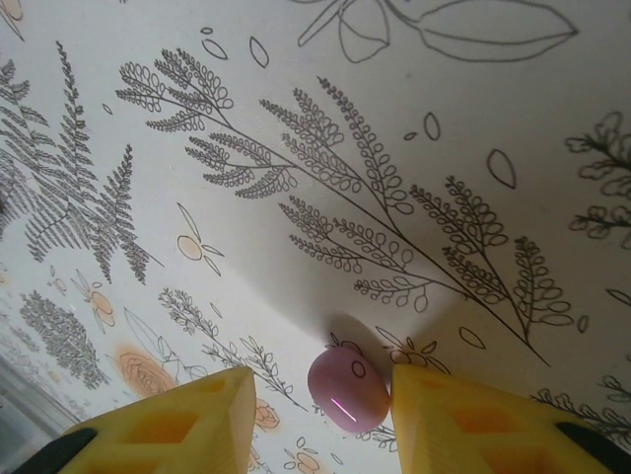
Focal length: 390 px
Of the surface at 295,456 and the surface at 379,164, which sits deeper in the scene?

the surface at 295,456

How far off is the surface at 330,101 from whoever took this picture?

7.0 cm

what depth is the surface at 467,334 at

8.0 cm

